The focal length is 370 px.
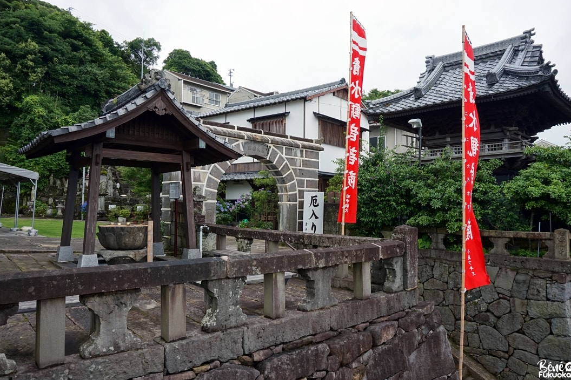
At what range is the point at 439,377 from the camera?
576cm

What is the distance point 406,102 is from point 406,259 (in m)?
11.7

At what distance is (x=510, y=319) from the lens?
9.55 m

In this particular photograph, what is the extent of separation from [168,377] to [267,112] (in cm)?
2033

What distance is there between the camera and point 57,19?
102 feet

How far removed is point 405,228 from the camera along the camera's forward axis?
566 centimetres

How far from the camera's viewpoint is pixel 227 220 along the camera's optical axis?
60.2ft

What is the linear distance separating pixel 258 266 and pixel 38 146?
4.99 meters

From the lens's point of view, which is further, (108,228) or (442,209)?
(442,209)

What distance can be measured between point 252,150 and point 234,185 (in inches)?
489

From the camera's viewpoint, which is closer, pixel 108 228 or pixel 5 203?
pixel 108 228

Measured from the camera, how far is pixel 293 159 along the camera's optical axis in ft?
43.4

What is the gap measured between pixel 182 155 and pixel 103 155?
4.46ft

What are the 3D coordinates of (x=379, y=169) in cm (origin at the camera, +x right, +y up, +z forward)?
(297, 64, 1166)

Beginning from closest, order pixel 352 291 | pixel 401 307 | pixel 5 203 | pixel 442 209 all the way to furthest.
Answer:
pixel 401 307 → pixel 352 291 → pixel 442 209 → pixel 5 203

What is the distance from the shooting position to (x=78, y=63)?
30.6 metres

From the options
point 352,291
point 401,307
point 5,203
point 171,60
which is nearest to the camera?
point 401,307

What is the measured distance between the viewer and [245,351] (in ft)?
12.1

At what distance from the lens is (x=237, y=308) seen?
374cm

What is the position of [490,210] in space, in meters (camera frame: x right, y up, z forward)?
(5.51, -0.56, 9.95)

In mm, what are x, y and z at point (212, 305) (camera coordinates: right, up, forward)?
(-710, -1133, 3638)

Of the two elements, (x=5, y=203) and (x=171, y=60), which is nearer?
(x=5, y=203)

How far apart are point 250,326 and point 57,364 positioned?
167 centimetres
